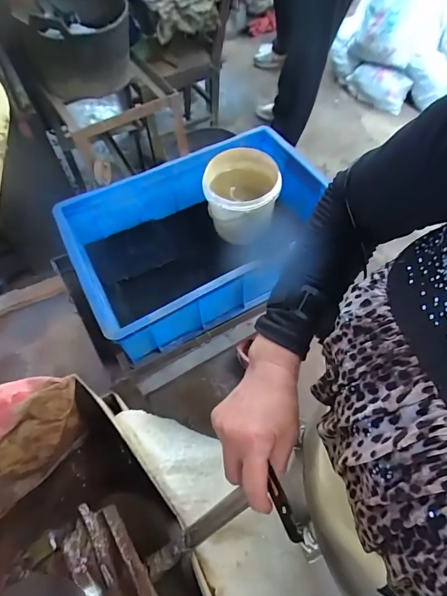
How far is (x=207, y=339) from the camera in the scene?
0.729 meters

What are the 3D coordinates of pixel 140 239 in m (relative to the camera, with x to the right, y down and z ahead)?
(-0.191, -0.134, 0.836)

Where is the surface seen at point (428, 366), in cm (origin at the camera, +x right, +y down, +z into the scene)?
(13.2, 4.4, 23.5)

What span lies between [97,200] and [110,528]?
587 mm

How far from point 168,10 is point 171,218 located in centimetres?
119.2

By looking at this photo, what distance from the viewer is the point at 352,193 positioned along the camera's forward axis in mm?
367

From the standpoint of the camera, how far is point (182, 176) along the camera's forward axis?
0.814 m

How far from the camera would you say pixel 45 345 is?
134.1cm

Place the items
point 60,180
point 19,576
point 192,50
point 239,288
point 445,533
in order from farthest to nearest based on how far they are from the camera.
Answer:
point 192,50, point 60,180, point 239,288, point 19,576, point 445,533

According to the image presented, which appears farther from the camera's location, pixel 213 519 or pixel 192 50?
pixel 192 50

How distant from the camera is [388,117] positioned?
91.94 inches

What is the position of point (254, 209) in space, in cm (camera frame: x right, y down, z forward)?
(6.0, -17.5, 71.8)

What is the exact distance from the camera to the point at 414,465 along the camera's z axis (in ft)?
0.728

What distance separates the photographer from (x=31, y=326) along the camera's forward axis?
1.574 m

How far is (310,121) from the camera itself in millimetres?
2046

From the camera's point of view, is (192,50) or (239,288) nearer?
(239,288)

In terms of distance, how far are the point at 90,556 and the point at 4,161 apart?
102.8 centimetres

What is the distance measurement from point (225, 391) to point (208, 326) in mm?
680

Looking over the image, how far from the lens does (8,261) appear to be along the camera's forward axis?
1.394 meters

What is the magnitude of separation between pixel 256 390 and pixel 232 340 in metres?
0.832

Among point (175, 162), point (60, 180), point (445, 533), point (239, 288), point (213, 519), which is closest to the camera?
point (445, 533)

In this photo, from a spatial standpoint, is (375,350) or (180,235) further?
(180,235)

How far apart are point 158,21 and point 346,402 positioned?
1.853 meters
